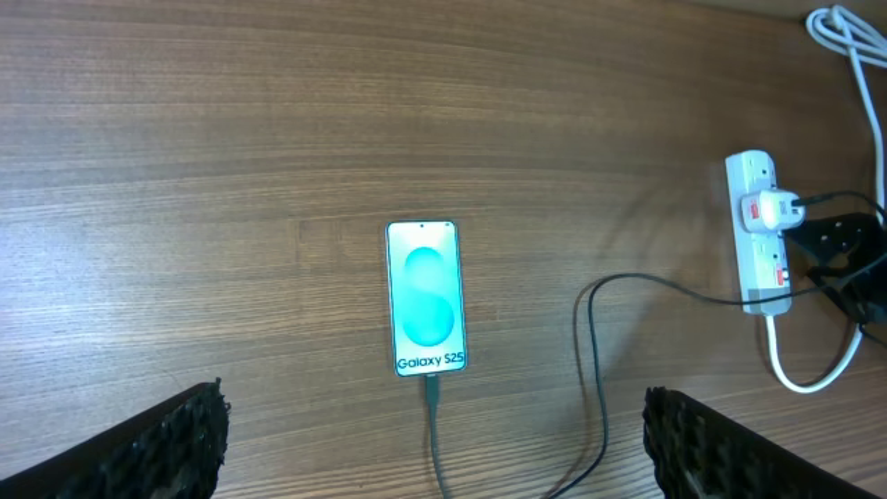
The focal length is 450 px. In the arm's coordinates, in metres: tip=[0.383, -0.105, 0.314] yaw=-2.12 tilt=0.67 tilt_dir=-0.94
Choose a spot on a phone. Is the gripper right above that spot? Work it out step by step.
Phone: pixel (423, 241)
Where the gripper would land: (336, 339)
Offset right in the picture ≈ 0.077 m
Offset up in the picture ≈ 0.094 m
Picture right, in the arm's axes = (cos(yaw), sin(yaw)) = (cos(-2.12), sin(-2.12)) = (-0.522, -0.853)
Picture up, in the arm's axes = (-sin(yaw), cos(yaw)) = (0.853, -0.522)
Move = offset right × picture right + offset up × picture up = 0.077 × (-0.522, -0.853) + 0.094 × (0.853, -0.522) = (0.040, -0.115) m
Target = tip + move = (0.383, -0.105) + (0.040, -0.115) = (0.423, -0.220) m
Distance to move = √(0.040² + (-0.115)²) = 0.122 m
Lined up (within 0.02 m)? 0.122 ≥ 0.02, so no
